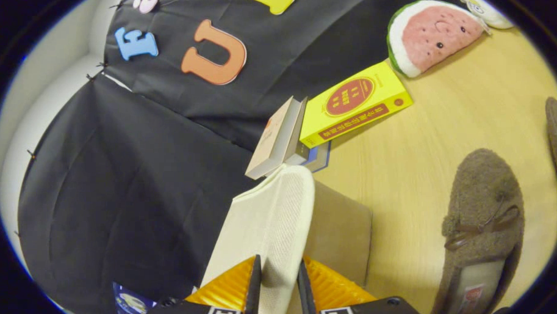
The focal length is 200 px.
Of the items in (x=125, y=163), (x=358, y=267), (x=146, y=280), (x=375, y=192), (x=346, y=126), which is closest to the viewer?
(x=358, y=267)

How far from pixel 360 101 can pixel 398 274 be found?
36.4cm

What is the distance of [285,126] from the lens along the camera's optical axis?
0.55 metres

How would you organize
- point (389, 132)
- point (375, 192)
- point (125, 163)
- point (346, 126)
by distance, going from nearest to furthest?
point (375, 192) → point (389, 132) → point (346, 126) → point (125, 163)

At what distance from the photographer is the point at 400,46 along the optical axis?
0.27 meters

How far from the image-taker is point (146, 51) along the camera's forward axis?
762 mm

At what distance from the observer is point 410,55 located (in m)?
0.27

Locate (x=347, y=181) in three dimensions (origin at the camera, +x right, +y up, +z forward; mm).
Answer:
(132, -53, 359)

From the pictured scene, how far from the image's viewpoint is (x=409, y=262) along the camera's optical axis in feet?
0.51

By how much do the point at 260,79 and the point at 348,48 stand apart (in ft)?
1.27

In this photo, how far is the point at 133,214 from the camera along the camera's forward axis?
78.7 centimetres

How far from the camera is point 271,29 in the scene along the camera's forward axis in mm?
572

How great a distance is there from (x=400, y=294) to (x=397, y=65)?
1.506 ft

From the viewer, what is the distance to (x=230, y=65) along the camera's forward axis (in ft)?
2.46

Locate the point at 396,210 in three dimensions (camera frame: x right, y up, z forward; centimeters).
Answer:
(16.2, -8.2, 22.6)

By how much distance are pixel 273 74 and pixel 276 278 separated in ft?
2.57

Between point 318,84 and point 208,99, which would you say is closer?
point 318,84

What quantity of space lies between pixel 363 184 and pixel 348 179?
49 millimetres

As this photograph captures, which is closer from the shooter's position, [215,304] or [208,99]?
[215,304]

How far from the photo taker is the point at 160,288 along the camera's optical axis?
666 millimetres

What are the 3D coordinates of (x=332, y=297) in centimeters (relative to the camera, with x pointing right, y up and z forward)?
(2.8, -8.3, 7.4)

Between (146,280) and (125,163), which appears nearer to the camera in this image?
(146,280)

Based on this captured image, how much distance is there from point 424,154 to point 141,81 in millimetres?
1413
